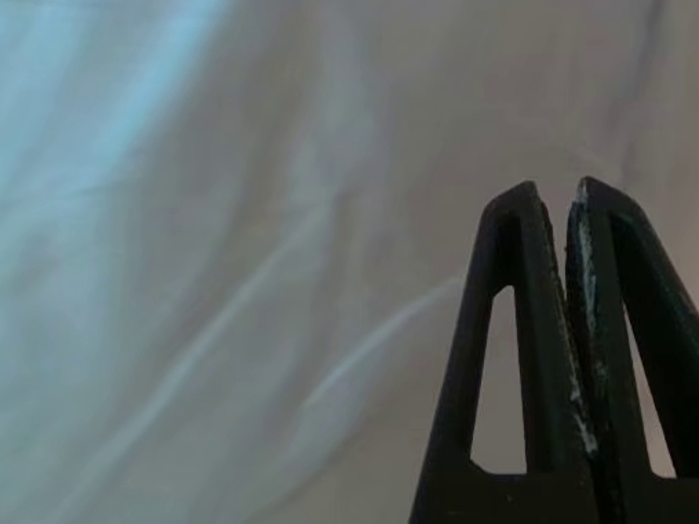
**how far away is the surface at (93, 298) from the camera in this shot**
19.3 centimetres

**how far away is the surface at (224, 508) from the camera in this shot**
18.4 centimetres

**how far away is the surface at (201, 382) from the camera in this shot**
18.9 centimetres

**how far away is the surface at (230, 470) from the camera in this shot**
18.5 centimetres

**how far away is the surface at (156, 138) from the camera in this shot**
19.0 centimetres

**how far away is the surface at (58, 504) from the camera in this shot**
18.9 centimetres

